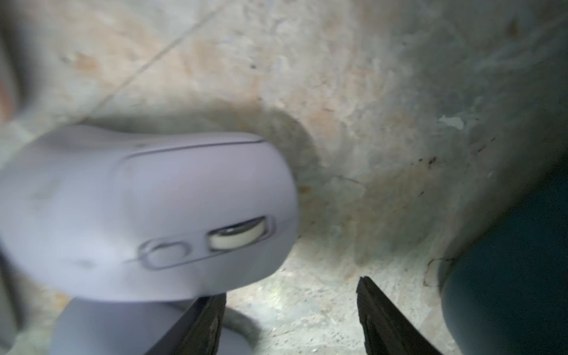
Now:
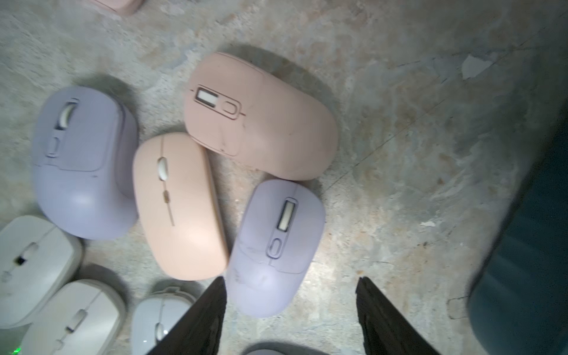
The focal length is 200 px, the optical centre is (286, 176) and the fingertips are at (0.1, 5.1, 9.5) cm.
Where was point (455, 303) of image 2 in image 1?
[440, 265]
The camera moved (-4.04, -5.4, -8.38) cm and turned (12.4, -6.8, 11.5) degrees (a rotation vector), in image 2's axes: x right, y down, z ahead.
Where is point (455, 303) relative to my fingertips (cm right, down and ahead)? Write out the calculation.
Same point in image 1: (440, 265)
Lens distortion: small
Corrected for the turn = (440, 265) rotated by (-12.4, 6.8, -11.5) degrees = (529, 293)
Disparity in x = 529 - 455 = 74 px
Pixels from centre = 529 - 286 = 243 px
Depth = (focal length * move right - pixels from centre * move ahead) / disparity = (200 * (-4.04) - 243 * (-8.38)) / 74 = (-808 - (-2036.34)) / 74 = 1228.34 / 74 = 16.6 cm
Right of the camera ~ 14.1 cm
Down from the camera ~ 9.9 cm
From the fingertips = (right, down, depth) - fingertips = (14.1, 9.9, 16.6) - (0.1, 5.1, 9.5) = (14.0, 4.8, 7.1) cm
Between the fingers? no
